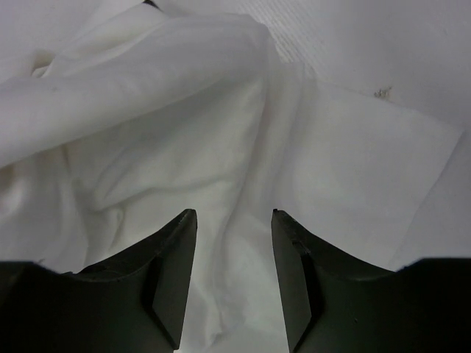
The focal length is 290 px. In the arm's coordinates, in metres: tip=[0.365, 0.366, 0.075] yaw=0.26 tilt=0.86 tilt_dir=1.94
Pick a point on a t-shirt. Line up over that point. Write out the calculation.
T-shirt: at (148, 133)
Going straight down, the gripper lands at: (246, 204)
Error right in the picture ≈ -0.056 m
Error up in the picture ≈ 0.047 m
Picture right, in the arm's axes = (cos(yaw), sin(yaw)) = (cos(0.26), sin(0.26)) = (0.966, 0.257)
Picture up, in the arm's axes = (-sin(yaw), cos(yaw)) = (-0.257, 0.966)
Move = error right × picture right + error up × picture up = -0.056 × (0.966, 0.257) + 0.047 × (-0.257, 0.966) = (-0.066, 0.031) m
Goal = tip + move = (0.365, 0.366) + (-0.066, 0.031) = (0.299, 0.397) m
Length of the move = √((-0.066)² + 0.031²) = 0.073 m
Lined up before moving (within 0.02 m)? 0.073 ≥ 0.02, so no
